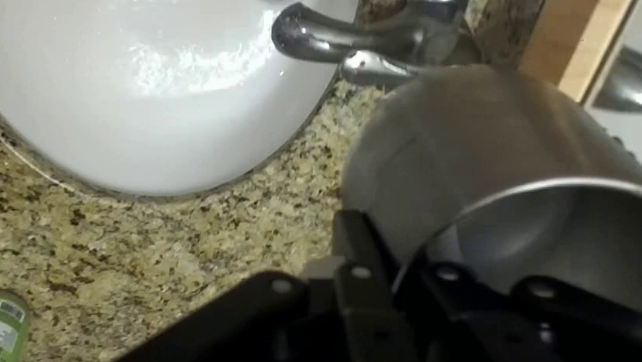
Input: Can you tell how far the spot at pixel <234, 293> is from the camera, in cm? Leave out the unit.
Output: 11.5
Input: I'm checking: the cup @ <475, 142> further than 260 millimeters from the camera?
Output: no
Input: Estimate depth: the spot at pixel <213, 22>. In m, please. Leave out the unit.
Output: 0.576
